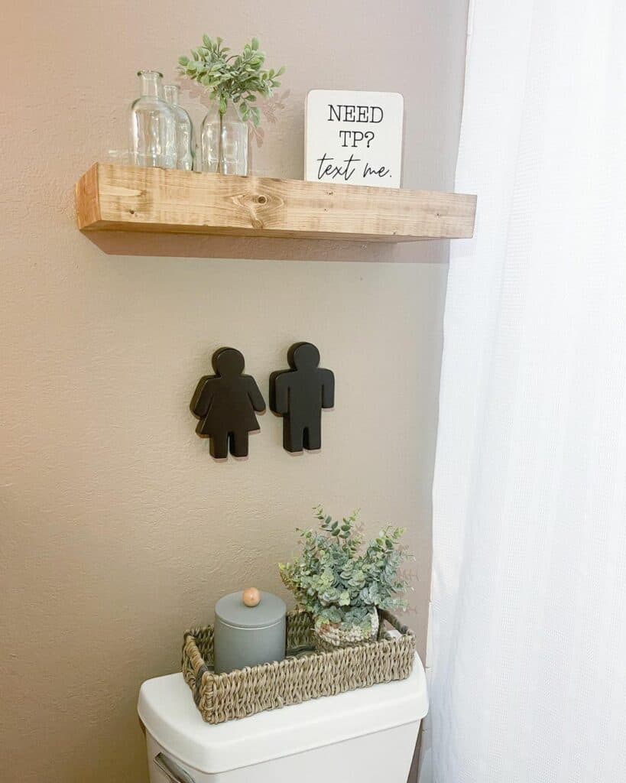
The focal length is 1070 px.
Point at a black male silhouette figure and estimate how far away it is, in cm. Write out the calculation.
Position in the image: (302, 397)
Opposite edges: (300, 450), (303, 342)
Apparent size = √((303 − 300)² + (450 − 342)²) = 108 px
Actual size ≈ 17.7 cm
Depth = focal length × actual size ÷ apparent size = 1070 × 17.7 ÷ 108 = 175.4 cm
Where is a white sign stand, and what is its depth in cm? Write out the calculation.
Position in the image: (354, 137)
Opposite edges: (305, 120), (401, 154)
Apparent size = √((401 − 305)² + (154 − 120)²) = 102 px
Actual size ≈ 15.5 cm
Depth = focal length × actual size ÷ apparent size = 1070 × 15.5 ÷ 102 = 162.6 cm
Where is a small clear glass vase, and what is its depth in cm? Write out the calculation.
Position in the image: (153, 125)
Opposite edges: (149, 70), (155, 166)
Apparent size = √((155 − 149)² + (166 − 70)²) = 96 px
Actual size ≈ 13.6 cm
Depth = focal length × actual size ÷ apparent size = 1070 × 13.6 ÷ 96 = 151.6 cm
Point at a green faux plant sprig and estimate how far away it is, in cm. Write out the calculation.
Position in the image: (346, 572)
Opposite edges: (280, 572), (397, 572)
Apparent size = 397 − 280 = 117 px
Actual size ≈ 18.6 cm
Depth = focal length × actual size ÷ apparent size = 1070 × 18.6 ÷ 117 = 170.1 cm
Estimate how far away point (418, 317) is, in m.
1.852
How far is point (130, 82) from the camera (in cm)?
158.7
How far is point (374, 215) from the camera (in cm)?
157.9
